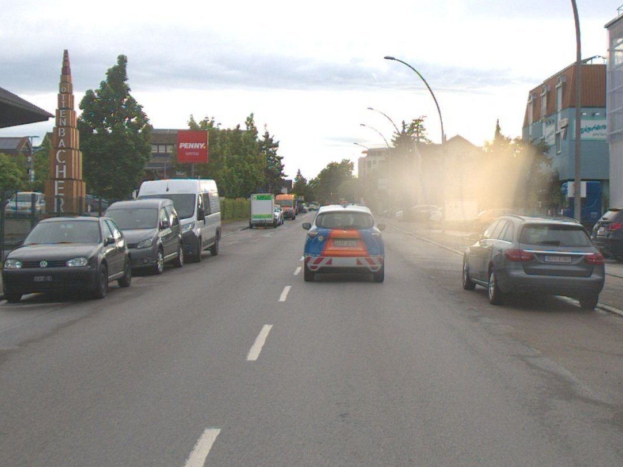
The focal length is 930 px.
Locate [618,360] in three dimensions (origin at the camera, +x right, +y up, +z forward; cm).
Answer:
(323, -128, 965)

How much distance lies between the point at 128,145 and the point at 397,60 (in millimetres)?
16707

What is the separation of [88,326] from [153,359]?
3.45 m

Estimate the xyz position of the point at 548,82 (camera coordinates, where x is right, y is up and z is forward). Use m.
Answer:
(18.81, 11.45, 72.66)

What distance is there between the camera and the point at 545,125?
235 ft

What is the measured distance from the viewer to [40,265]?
1625 centimetres

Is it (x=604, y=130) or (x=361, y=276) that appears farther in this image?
(x=604, y=130)

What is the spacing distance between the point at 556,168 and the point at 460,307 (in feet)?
184

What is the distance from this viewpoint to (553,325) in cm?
1247

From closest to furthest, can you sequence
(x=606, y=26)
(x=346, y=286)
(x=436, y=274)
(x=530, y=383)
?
(x=530, y=383)
(x=346, y=286)
(x=436, y=274)
(x=606, y=26)

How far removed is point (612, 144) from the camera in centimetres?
5443

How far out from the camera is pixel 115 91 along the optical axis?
48543mm

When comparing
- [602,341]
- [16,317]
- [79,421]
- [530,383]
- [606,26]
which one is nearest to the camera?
[79,421]

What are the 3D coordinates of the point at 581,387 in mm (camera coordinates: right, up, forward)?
(2348, -1283, 8014)

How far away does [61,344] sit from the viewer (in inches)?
439

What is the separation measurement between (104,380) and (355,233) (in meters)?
10.7

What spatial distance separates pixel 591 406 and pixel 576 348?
3391 millimetres

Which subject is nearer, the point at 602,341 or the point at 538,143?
the point at 602,341

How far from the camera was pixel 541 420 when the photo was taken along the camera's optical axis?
6.90 m

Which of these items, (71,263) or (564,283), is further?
(71,263)

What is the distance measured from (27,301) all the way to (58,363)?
24.8 feet

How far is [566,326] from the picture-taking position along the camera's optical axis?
12263 mm

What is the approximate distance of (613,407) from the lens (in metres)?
7.21
